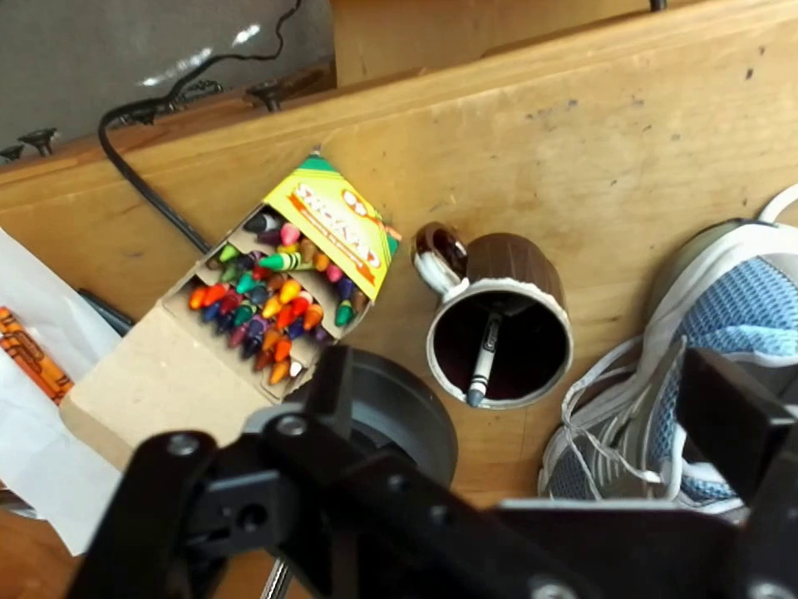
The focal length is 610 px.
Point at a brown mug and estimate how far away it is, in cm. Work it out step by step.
Position in the image: (514, 258)
Edge pixels: (483, 236), (508, 407)
Span in pixels = √((508 - 483)² + (407 - 236)²) = 173 px
Real span ≈ 9.7 cm
Distance = focal length × real span / span in pixels = 610 × 9.7 / 173 = 34.2 cm
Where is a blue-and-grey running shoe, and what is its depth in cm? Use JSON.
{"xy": [742, 299], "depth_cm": 29.2}
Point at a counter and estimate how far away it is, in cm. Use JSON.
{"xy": [651, 150], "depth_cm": 33.2}
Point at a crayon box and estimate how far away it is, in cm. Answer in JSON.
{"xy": [340, 216], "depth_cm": 33.2}
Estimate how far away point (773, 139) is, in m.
0.320
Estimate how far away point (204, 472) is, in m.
0.102
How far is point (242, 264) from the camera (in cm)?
28.7
